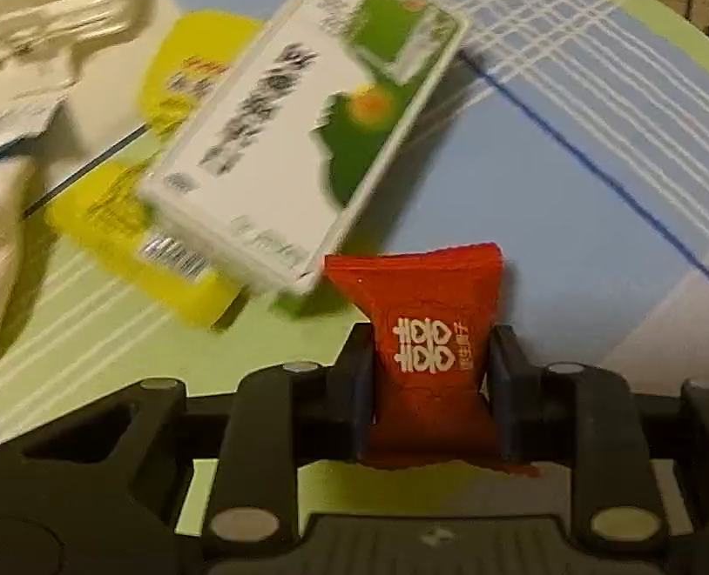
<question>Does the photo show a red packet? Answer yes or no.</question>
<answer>yes</answer>
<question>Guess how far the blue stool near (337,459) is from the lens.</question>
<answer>not in the image</answer>
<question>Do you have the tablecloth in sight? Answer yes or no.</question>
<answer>yes</answer>
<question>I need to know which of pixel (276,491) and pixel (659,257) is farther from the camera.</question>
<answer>pixel (659,257)</answer>
